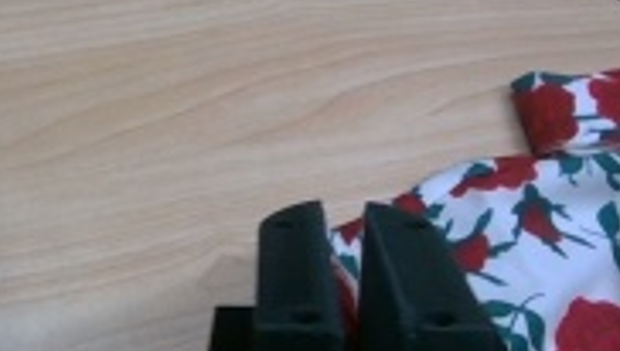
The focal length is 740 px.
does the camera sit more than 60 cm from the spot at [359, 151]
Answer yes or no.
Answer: no
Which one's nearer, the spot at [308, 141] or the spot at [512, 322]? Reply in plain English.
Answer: Of the two, the spot at [308, 141] and the spot at [512, 322], the one nearest the camera is the spot at [512, 322].
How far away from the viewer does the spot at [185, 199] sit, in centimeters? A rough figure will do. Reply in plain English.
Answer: Along the camera's viewing axis, the spot at [185, 199] is 24 cm out.
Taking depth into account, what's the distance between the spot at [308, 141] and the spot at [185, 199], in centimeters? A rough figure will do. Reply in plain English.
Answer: Measured in 3D, the distance from the spot at [308, 141] to the spot at [185, 199] is 5 cm.
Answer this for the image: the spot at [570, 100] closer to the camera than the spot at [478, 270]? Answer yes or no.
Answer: no
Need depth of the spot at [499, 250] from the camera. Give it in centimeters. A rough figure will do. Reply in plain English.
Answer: The z-distance from the camera to the spot at [499, 250] is 24 cm.
